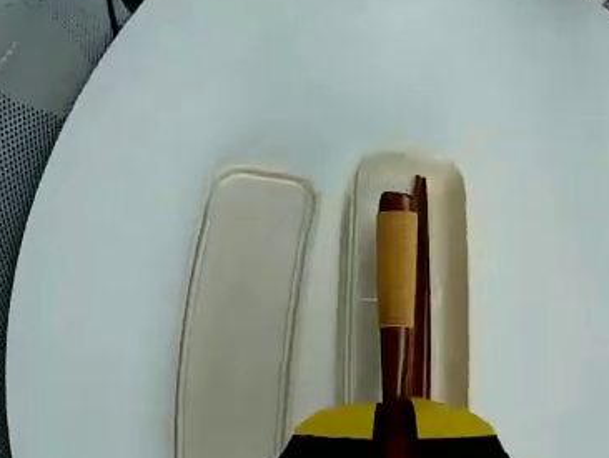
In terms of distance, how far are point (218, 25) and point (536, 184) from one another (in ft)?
0.77

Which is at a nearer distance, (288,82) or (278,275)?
(278,275)

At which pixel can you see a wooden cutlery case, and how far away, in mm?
[443, 290], 147 mm

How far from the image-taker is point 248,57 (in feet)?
0.67

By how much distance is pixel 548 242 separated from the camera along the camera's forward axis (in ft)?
0.54

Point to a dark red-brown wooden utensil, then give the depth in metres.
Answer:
(400, 263), 0.130 metres

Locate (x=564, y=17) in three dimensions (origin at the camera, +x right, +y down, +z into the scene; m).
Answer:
(0.251, -0.231, 0.241)

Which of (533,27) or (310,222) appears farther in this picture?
(533,27)

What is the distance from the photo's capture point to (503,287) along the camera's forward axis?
0.517ft

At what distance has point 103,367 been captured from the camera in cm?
14.7

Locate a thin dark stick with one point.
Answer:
[418, 209]

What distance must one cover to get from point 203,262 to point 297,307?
0.05 m

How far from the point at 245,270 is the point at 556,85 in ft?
0.85

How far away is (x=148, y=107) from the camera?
192 millimetres

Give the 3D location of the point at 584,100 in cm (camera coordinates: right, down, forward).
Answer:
(21.7, -11.0, 20.3)

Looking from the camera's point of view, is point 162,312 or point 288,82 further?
point 288,82

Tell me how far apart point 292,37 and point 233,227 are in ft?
0.43

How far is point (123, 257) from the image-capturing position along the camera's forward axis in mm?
164

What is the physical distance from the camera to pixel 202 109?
0.623 ft

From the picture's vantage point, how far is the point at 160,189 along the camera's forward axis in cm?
17.5
